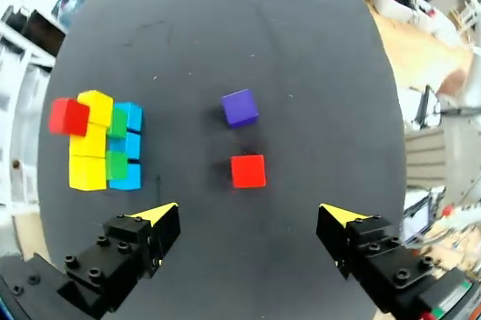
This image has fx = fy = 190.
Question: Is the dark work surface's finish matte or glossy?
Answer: Matte

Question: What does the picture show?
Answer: A gripper with black and yellow fingers is over a dark surface holding a cluster of colourful blocks on the left and separate purple and red blocks near the middle.

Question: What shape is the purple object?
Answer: A cube

Question: Need to know the nearer one: the item near (266, 24) or the small purple cube near (239, 107). Tell me briefly.
Answer: The small purple cube is nearer.

Question: Range to the loose red cube near (248, 172)? Tell me briefly.
Answer: It's 17.6 centimeters away.

